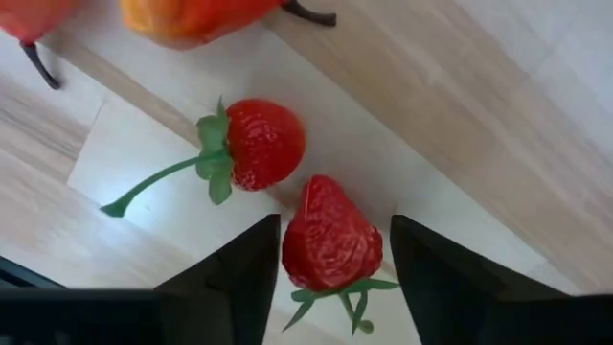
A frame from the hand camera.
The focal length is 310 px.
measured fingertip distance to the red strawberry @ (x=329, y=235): 2.1 centimetres
